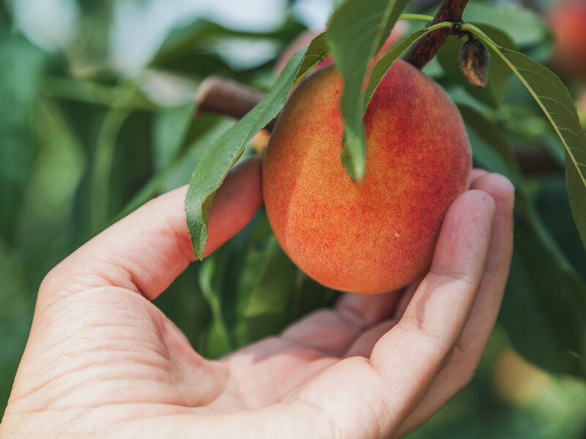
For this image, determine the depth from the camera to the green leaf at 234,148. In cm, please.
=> 18.2
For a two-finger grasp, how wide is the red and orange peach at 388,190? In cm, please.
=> 6.8
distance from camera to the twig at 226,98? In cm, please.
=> 23.8
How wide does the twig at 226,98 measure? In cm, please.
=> 1.3
